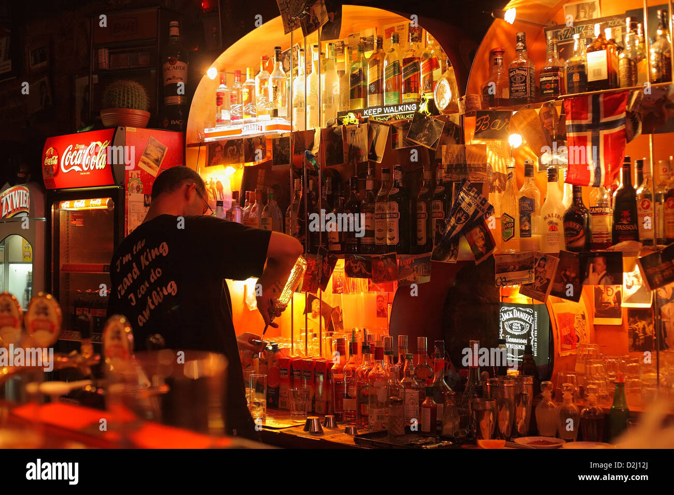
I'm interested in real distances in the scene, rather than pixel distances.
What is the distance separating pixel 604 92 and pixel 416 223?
3.21 feet

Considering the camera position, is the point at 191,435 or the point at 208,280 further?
the point at 208,280

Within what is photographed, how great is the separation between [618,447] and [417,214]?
1854 mm

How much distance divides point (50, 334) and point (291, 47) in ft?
6.90

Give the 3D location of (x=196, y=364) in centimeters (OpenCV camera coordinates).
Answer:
(-27, 23, 126)

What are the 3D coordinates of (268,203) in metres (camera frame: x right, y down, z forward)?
(-0.38, -0.25, 3.66)

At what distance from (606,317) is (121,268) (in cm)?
210

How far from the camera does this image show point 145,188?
3.95 meters

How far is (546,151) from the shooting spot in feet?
9.07

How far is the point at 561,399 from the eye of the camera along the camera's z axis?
272 centimetres

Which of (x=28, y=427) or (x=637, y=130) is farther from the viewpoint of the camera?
(x=637, y=130)

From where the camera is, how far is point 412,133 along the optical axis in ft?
9.48

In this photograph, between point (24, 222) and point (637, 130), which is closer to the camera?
point (637, 130)

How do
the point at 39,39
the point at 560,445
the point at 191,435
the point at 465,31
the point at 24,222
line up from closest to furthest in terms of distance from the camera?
the point at 191,435, the point at 560,445, the point at 465,31, the point at 24,222, the point at 39,39

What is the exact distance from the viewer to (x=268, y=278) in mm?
2576

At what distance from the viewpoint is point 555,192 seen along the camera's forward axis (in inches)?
110

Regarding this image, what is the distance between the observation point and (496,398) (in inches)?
101

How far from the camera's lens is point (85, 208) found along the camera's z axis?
4.20m

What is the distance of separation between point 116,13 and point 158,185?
2.55m

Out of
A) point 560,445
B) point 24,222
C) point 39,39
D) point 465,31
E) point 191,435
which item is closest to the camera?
point 191,435

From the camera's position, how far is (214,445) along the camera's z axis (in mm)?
1296

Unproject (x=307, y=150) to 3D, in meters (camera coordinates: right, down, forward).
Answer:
(-0.15, -0.49, 3.31)
